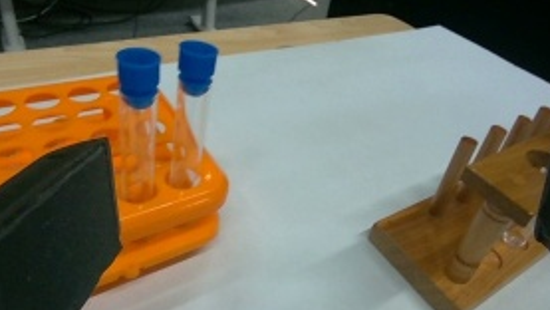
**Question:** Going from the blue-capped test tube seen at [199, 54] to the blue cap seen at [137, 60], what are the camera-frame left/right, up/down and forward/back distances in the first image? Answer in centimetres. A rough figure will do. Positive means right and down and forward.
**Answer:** [-2, 1, -2]

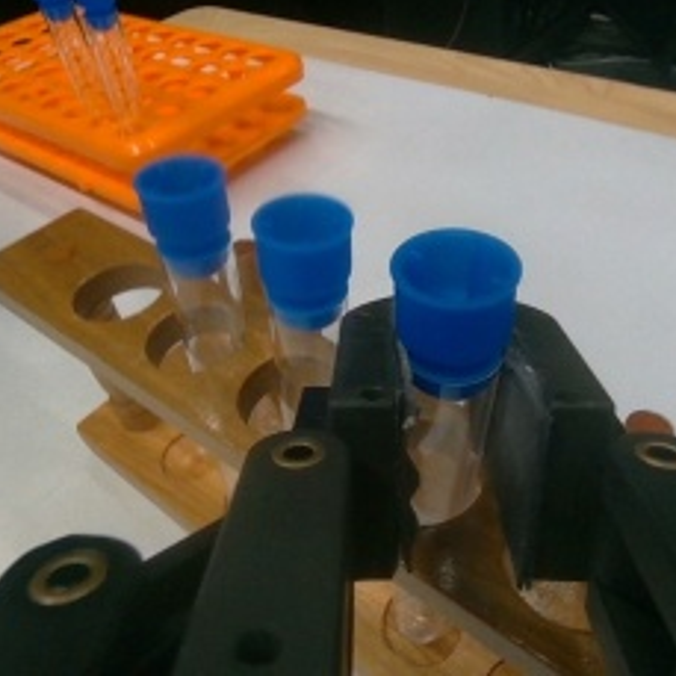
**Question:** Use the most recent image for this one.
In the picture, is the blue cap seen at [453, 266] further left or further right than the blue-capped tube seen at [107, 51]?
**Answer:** right

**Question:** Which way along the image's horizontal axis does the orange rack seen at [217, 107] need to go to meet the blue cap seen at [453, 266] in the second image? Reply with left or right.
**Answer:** right

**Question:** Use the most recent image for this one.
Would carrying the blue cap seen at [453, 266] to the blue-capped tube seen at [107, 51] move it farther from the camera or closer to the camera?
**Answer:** farther

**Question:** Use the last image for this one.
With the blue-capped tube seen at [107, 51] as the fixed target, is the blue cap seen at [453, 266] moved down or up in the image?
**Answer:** up

